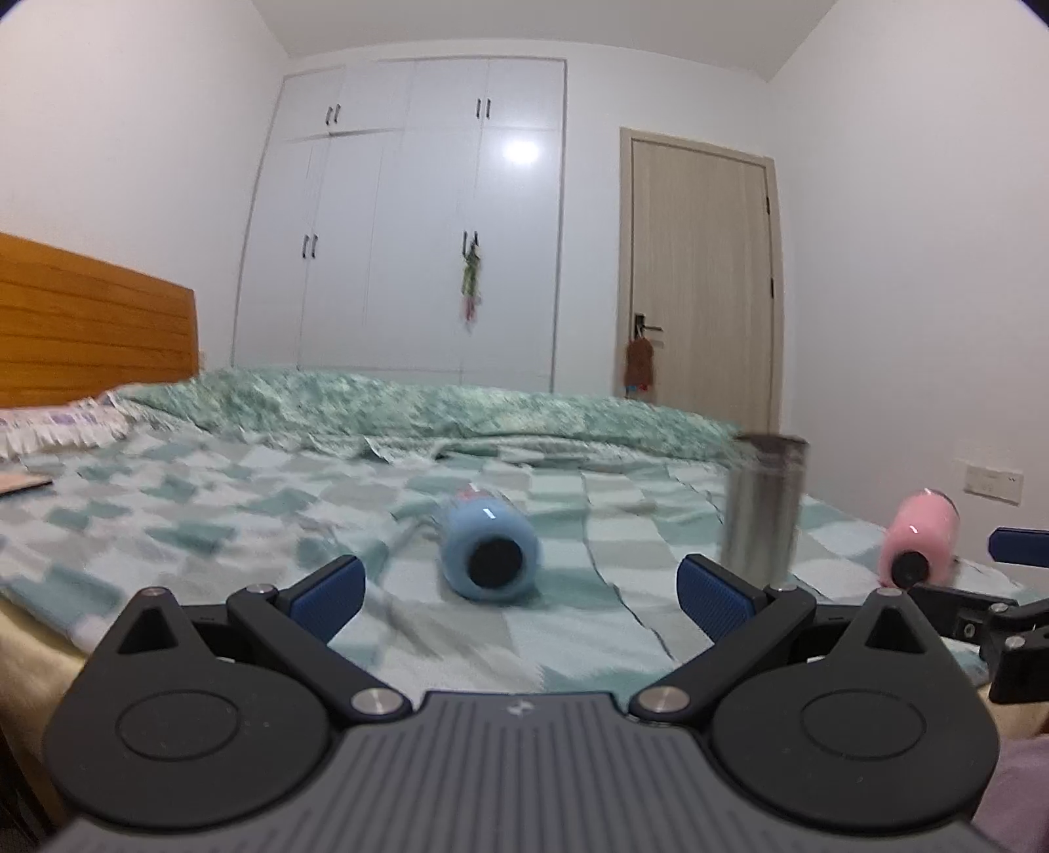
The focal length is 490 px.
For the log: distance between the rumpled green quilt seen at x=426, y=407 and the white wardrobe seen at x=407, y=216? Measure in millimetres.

1526 millimetres

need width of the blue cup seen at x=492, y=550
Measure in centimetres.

7.7 centimetres

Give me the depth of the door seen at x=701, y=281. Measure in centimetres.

232.4 centimetres

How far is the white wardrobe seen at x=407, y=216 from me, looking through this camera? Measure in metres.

2.276 metres

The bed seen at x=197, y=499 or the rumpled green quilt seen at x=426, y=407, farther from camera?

The rumpled green quilt

